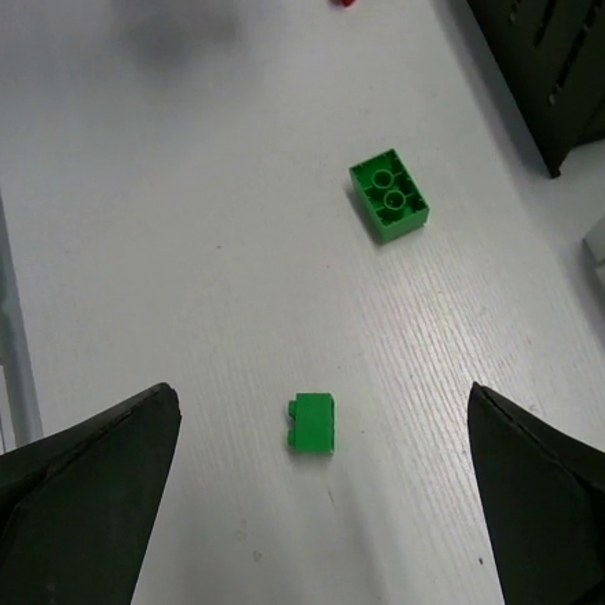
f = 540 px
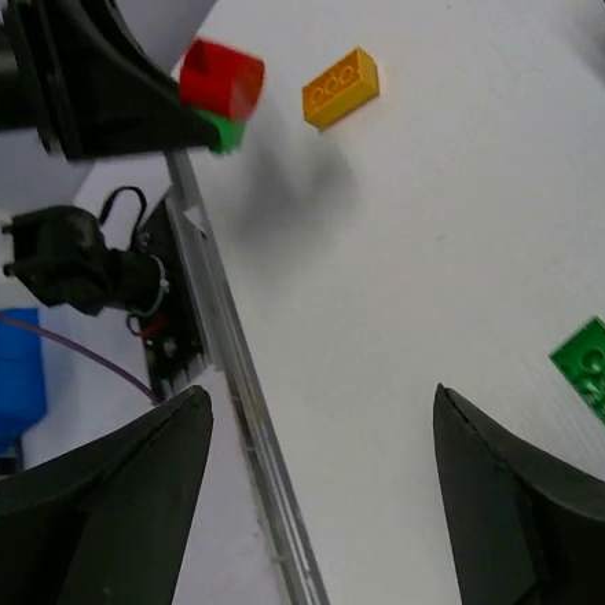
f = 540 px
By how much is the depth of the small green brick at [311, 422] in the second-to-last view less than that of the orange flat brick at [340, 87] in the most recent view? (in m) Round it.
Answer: 0.13 meters
